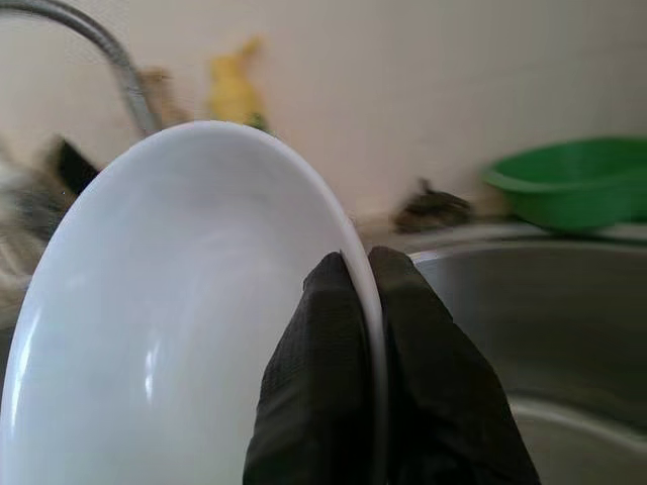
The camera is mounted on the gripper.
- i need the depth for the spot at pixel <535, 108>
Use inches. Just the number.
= 14.9
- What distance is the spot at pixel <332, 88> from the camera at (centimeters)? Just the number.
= 38.9
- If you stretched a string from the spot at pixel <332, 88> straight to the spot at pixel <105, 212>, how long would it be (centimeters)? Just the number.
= 29.3
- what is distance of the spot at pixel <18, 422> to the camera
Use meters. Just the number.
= 0.140
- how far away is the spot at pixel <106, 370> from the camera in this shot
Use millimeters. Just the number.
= 150
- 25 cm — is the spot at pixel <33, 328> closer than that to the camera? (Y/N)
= Y.
